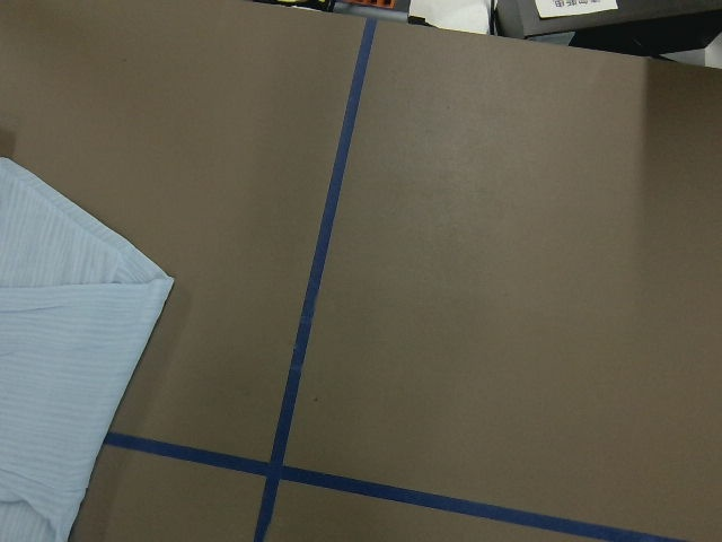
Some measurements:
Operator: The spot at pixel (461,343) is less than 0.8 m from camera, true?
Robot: yes
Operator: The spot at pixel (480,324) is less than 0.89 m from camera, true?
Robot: yes
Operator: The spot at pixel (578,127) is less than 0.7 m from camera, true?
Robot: yes
